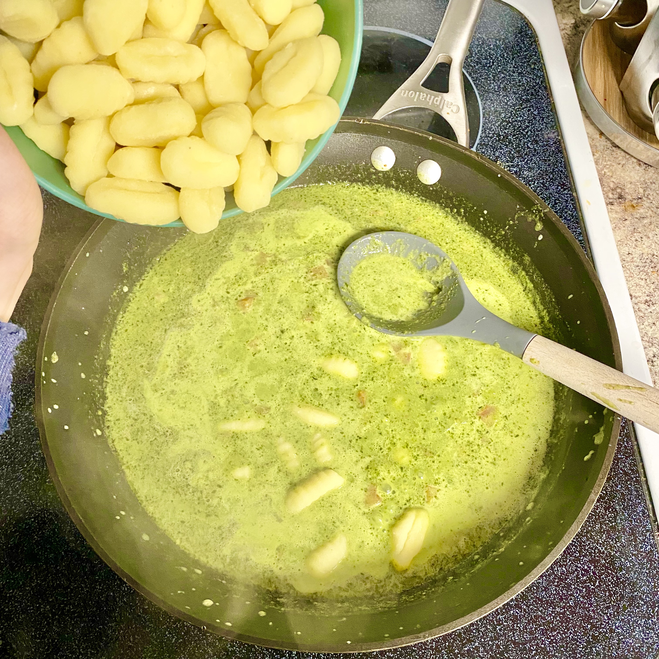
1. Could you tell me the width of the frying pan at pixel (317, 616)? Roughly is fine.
287 mm
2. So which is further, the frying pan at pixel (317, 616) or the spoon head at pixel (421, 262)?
the spoon head
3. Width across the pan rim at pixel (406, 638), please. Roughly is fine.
259 mm
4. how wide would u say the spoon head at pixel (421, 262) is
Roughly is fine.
71 mm
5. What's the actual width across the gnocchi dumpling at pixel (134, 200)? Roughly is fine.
18 mm
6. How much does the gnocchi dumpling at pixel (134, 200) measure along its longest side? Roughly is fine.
39 mm
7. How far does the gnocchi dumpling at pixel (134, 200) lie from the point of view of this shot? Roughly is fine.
300 mm
